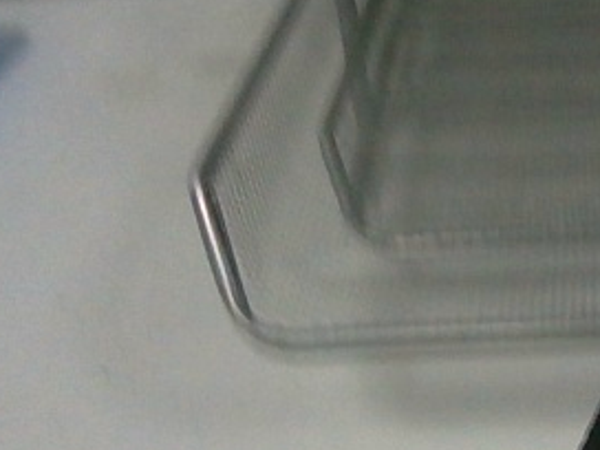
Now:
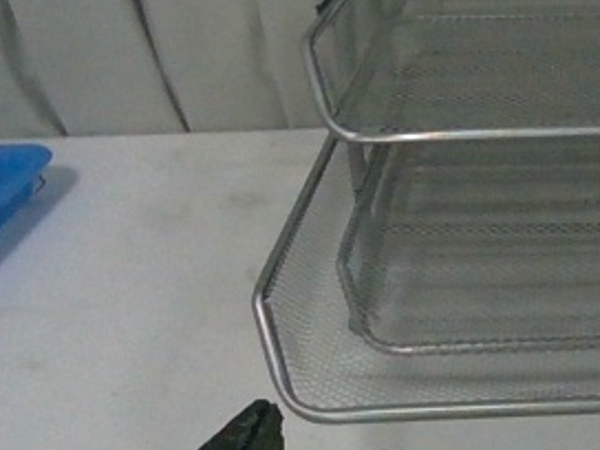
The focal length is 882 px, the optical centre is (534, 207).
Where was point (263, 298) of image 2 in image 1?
[204, 180]
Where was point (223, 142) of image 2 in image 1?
out of view
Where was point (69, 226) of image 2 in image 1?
[16, 97]
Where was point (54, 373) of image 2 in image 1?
out of view
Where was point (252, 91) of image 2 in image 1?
out of view
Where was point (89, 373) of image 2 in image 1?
[31, 273]
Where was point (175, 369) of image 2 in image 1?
[134, 267]
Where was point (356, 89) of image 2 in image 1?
out of view
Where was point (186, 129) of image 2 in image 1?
out of view
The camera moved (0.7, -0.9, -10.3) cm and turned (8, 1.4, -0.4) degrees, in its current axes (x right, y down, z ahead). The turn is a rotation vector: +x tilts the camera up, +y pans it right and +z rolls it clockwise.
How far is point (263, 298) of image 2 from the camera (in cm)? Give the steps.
In image 1: (204, 180)
Lens distortion: small
Without the rotation = (204, 180) rotated by (-8, -1.4, 0.4) degrees = (177, 301)
Parallax in x = 177 - 263 = -86 px
Pixels from centre = 177 - 534 = -357 px
Depth = (focal length * move right - pixels from centre * move ahead) / parallax = (882 * 0.7 - (-357) * (-10.3)) / (-86) = (617.4 - 3677.1) / (-86) = -3059.7 / (-86) = 35.6 cm
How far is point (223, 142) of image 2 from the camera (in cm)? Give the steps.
In image 1: out of view, so can't triangulate
Depth: about 75.6 cm
